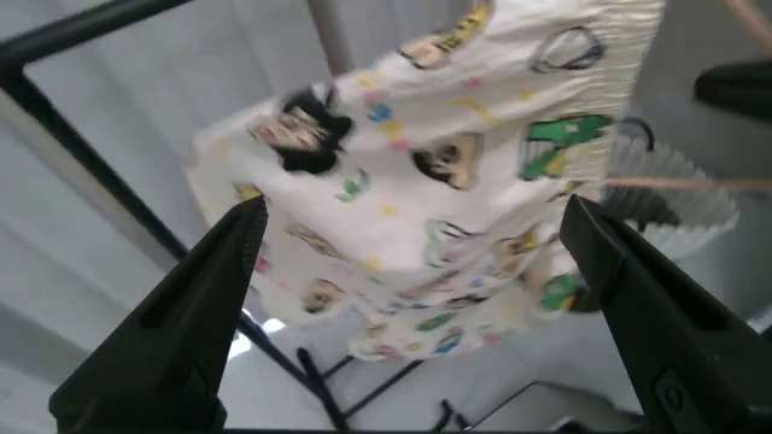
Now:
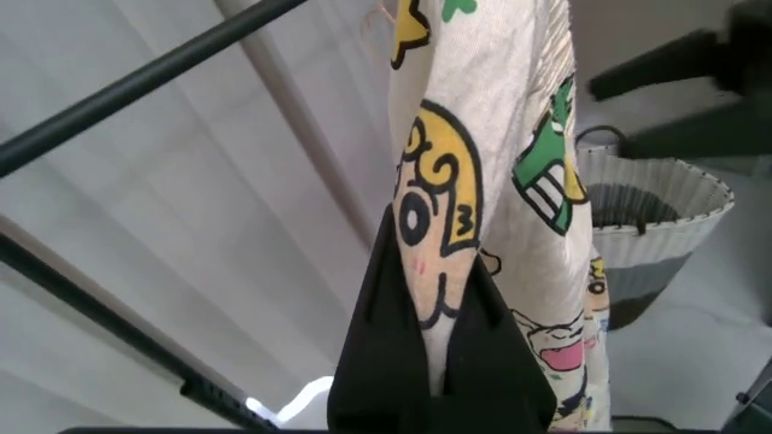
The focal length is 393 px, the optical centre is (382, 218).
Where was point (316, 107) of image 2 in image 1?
[356, 41]
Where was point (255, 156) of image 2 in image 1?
[287, 79]
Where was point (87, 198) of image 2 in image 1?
[121, 90]
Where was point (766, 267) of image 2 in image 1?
[747, 285]
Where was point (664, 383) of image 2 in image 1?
[620, 368]
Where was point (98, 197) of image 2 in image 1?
[131, 91]
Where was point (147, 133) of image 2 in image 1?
[187, 35]
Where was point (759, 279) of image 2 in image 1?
[736, 295]
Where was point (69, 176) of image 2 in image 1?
[106, 65]
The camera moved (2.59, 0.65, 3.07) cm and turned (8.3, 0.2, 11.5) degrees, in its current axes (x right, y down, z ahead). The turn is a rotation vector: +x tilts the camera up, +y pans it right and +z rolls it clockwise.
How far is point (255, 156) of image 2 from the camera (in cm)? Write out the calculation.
In image 1: (287, 79)
Lens distortion: small
Without the rotation = (287, 79) rotated by (-8.3, -0.2, -11.5) degrees = (270, 161)
Parallax in x = 270 - 255 = 15 px
Pixels from centre = 270 - 382 = -112 px
Depth = (focal length * move right - pixels from centre * move ahead) / parallax = (393 * 2.59 - (-112) * 3.07) / 15 = (1017.87 - (-343.84)) / 15 = 1361.71 / 15 = 90.8 cm
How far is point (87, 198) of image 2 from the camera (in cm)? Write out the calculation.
In image 1: (121, 90)
Lens distortion: small
Without the rotation = (121, 90) rotated by (-8.3, -0.2, -11.5) degrees = (112, 203)
Parallax in x = 112 - 87 = 25 px
Pixels from centre = 112 - 382 = -270 px
Depth = (focal length * move right - pixels from centre * move ahead) / parallax = (393 * 2.59 - (-270) * 3.07) / 25 = (1017.87 - (-828.9)) / 25 = 1846.77 / 25 = 73.9 cm
